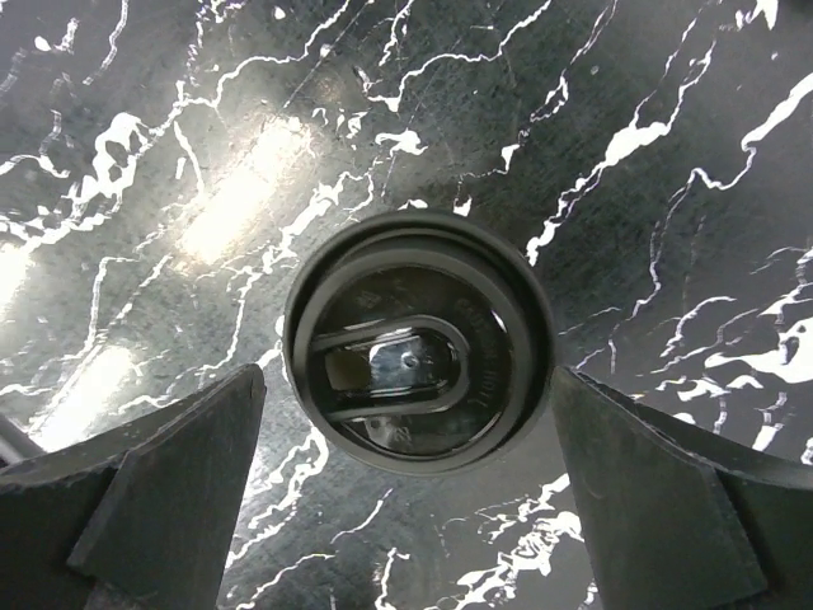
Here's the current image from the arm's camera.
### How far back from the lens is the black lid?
146 mm.

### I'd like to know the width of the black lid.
84 mm.

